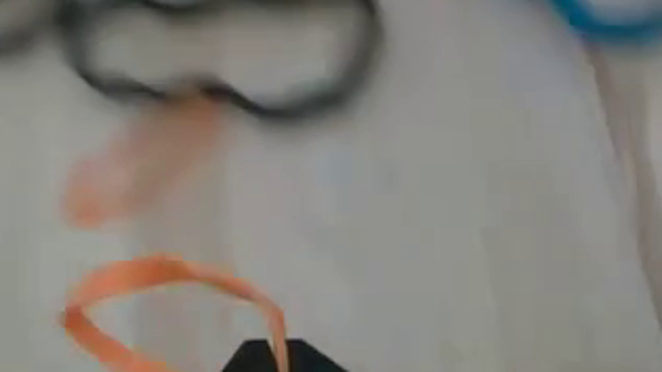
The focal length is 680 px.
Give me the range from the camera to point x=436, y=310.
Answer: 24.6 cm
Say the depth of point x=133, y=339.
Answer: 26.0 cm
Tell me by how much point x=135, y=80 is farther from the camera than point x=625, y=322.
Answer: 7.0 cm
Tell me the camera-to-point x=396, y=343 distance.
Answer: 24.4 cm
